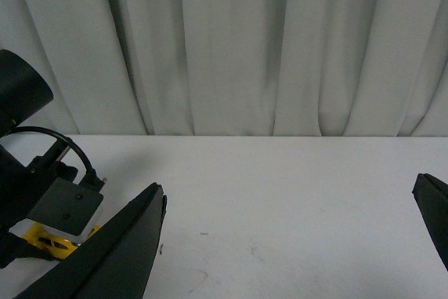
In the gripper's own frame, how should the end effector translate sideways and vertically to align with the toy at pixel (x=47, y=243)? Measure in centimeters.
left 24.4cm / down 23.8cm
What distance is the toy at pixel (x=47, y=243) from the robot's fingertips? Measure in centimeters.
roughly 37.6cm
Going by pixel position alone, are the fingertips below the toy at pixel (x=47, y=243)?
no
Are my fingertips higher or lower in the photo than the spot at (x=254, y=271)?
higher
